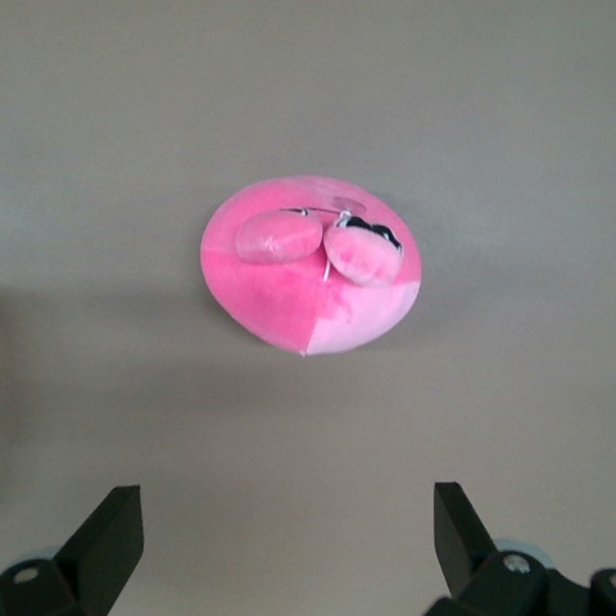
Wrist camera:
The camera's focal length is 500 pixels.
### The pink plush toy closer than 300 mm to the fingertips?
yes

